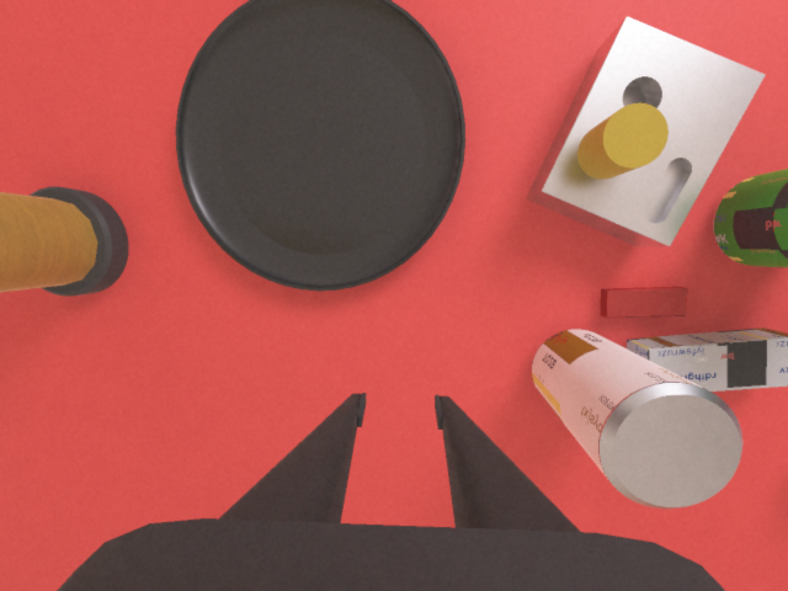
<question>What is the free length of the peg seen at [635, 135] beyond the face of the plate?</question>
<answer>1.3 inches.</answer>
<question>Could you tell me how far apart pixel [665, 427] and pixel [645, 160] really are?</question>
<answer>5.6 inches.</answer>
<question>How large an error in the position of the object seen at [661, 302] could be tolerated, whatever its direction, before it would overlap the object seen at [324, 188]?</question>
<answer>5.3 inches.</answer>
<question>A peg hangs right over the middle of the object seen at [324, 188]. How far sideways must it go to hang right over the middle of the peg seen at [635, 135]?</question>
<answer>7.8 inches.</answer>
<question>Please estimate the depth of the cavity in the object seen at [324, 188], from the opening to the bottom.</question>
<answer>0.5 inches.</answer>
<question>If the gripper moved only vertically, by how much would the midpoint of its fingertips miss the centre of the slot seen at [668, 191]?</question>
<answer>7.5 inches.</answer>
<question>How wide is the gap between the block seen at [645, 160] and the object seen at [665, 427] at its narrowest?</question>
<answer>2.9 inches.</answer>
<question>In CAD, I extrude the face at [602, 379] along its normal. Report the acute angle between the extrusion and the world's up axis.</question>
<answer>90°.</answer>
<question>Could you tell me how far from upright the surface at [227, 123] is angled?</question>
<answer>89°.</answer>
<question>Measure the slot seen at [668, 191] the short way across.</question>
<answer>0.6 inches.</answer>
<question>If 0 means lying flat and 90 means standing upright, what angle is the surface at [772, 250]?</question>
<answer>90°.</answer>
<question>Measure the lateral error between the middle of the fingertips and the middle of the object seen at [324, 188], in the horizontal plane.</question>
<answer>6.0 inches.</answer>
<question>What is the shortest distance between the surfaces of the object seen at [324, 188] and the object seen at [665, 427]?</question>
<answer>4.8 inches.</answer>
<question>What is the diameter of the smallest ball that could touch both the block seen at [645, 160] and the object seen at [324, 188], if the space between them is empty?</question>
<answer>2.1 inches.</answer>
